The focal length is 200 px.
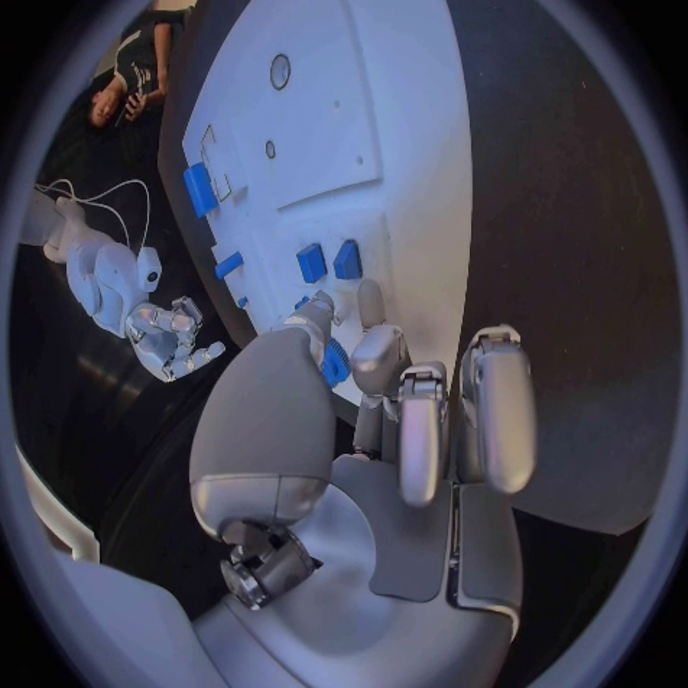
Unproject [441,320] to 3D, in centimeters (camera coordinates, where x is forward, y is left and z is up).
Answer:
(13.1, -7.0, 1.4)

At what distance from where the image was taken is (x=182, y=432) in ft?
2.86

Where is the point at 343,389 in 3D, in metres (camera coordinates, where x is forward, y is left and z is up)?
(0.292, 0.001, -0.054)

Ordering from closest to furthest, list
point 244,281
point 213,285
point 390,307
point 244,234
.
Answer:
point 390,307 < point 244,234 < point 244,281 < point 213,285

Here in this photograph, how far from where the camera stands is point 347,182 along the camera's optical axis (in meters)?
0.11

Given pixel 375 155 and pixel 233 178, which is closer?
pixel 375 155

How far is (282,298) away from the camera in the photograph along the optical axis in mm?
253

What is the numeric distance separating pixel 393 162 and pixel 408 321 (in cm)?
9.3

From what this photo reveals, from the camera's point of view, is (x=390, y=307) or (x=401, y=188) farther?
(x=390, y=307)

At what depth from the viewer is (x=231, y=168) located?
155 mm

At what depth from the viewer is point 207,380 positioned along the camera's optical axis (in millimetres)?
1149

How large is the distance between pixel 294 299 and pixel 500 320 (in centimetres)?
21.3

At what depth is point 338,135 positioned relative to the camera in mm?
93

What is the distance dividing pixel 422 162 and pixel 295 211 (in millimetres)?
114

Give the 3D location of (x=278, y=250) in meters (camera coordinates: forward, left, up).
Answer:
(0.201, 0.072, 0.082)

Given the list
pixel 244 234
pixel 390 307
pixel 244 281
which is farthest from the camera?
pixel 244 281

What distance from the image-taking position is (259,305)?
288mm

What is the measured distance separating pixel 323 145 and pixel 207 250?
1.304 feet

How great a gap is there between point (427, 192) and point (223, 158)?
196 millimetres

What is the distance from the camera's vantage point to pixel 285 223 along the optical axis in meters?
0.17

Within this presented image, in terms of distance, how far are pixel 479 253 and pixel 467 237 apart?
0.01m

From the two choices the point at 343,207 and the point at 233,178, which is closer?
the point at 343,207

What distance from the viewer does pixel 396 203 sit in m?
0.11
